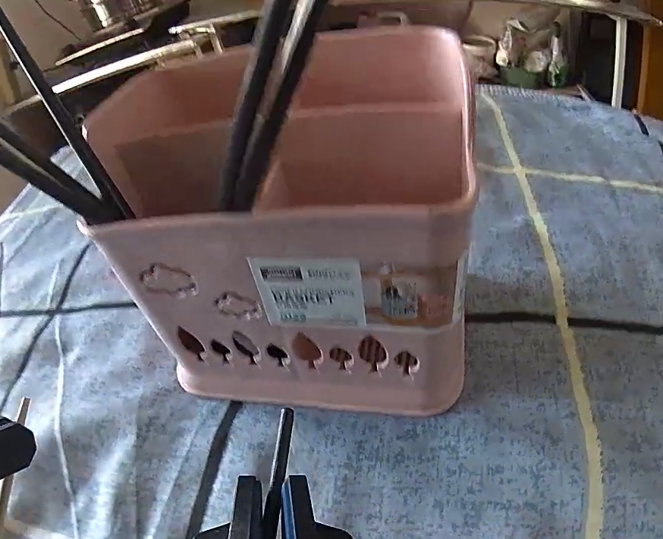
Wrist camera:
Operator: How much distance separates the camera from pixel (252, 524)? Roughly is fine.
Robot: 8 cm, roughly.
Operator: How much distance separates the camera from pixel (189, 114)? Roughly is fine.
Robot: 22 cm, roughly.
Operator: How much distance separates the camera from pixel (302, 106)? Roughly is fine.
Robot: 21 cm, roughly.
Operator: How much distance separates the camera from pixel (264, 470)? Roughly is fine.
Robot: 19 cm, roughly.
